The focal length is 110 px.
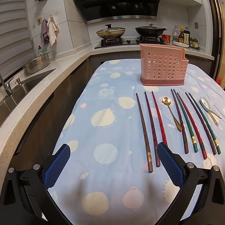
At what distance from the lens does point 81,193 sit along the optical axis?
0.466ft

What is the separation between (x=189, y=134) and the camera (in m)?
0.198

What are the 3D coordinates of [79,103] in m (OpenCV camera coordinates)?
(-0.107, -0.030, 0.332)

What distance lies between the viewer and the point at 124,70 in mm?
480

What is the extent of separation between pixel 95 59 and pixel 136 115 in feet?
2.639

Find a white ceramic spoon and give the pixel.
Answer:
(210, 108)

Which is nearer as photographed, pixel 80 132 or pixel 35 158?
pixel 80 132

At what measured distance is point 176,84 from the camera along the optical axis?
13.82 inches

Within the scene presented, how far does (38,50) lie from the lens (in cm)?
73.3

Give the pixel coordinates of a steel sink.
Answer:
(8, 100)

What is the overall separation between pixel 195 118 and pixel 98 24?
1494 mm

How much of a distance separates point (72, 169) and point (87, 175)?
0.112ft

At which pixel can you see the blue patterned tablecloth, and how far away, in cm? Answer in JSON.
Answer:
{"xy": [105, 111], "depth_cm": 28.9}

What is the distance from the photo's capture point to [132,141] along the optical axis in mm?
213

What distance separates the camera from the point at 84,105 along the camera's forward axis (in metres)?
0.321

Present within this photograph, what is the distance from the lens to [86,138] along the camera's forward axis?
9.14 inches

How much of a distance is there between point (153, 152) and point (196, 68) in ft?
2.182

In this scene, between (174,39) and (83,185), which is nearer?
(83,185)

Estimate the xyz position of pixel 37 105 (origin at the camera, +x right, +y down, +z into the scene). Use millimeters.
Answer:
(-259, -24, 305)

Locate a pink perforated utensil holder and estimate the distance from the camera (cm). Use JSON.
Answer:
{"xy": [162, 67], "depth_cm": 31.2}

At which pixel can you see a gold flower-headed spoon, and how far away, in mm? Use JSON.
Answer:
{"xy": [172, 113], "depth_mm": 252}
